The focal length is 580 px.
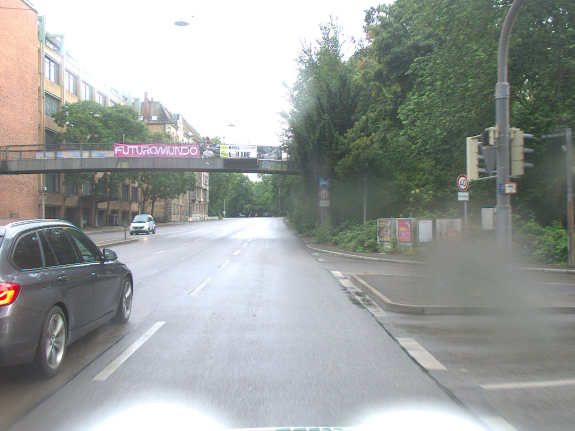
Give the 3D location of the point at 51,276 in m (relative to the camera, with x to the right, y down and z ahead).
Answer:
(-2.25, 0.55, 5.55)

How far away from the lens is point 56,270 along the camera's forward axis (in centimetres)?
578

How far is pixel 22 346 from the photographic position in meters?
4.78

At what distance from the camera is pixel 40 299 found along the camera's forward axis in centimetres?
513

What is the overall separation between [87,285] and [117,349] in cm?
85

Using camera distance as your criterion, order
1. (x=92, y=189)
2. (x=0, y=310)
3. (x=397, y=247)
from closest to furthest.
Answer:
(x=0, y=310), (x=397, y=247), (x=92, y=189)

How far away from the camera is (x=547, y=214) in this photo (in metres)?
24.1

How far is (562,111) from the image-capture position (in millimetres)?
22806

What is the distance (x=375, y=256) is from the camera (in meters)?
22.5

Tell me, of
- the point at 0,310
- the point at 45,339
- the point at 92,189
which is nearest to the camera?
the point at 0,310

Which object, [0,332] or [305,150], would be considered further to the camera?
[305,150]

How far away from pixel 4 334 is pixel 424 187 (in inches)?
1049

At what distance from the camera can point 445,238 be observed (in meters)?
22.6

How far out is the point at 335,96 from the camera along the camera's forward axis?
1294 inches

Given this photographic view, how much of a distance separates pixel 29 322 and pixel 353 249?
21211 millimetres

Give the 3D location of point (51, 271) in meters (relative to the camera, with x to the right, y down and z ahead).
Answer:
(-2.31, 0.52, 5.71)

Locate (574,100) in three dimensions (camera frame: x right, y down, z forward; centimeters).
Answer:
(1180, -450, 2377)

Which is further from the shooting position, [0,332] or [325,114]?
[325,114]

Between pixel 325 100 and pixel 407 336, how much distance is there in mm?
25942

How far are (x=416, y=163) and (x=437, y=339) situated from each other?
2506 cm

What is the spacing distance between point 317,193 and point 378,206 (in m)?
5.05

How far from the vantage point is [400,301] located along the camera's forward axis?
392 inches

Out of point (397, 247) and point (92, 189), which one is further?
point (92, 189)
